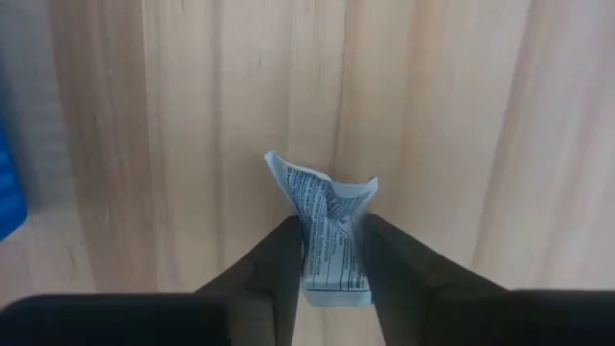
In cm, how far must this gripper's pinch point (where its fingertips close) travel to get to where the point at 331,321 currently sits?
4.0

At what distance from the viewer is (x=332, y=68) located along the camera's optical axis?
3.83 inches

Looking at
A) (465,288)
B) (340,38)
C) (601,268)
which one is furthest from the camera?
(601,268)

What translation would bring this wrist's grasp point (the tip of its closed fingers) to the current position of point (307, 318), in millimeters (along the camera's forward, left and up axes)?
(10, 10, -37)

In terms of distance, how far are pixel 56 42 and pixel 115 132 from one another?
3.1cm

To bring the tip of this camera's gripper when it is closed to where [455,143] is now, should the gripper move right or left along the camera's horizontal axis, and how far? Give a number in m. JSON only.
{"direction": "right", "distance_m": 0.039}

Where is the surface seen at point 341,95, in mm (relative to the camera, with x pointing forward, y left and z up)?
(99, -11, 25)

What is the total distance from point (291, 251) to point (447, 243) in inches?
2.61

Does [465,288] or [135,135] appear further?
[135,135]

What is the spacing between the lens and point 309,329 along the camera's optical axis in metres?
0.120

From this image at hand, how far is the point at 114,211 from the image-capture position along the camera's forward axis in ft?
0.354

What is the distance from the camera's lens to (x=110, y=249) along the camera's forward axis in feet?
0.365

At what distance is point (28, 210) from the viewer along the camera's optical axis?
10.7 cm

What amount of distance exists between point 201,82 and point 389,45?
60mm

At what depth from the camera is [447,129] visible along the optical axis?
102 mm

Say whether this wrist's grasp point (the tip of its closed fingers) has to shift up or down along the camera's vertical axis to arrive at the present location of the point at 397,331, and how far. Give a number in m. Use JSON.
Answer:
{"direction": "down", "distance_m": 0.020}

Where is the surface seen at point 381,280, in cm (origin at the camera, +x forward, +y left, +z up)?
(8.6, -2.1, -2.9)

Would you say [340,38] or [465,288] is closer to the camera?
[465,288]

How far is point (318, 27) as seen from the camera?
94 millimetres

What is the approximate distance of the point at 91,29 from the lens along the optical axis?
9.4cm

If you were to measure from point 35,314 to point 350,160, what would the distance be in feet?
0.281

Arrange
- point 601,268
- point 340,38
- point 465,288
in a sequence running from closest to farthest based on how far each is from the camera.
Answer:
point 465,288 < point 340,38 < point 601,268

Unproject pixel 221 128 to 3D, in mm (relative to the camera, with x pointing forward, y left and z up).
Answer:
(102, 28, 15)

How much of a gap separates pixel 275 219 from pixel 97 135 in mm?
65

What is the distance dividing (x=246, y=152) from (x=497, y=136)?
0.084 metres

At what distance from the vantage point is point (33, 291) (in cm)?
11.5
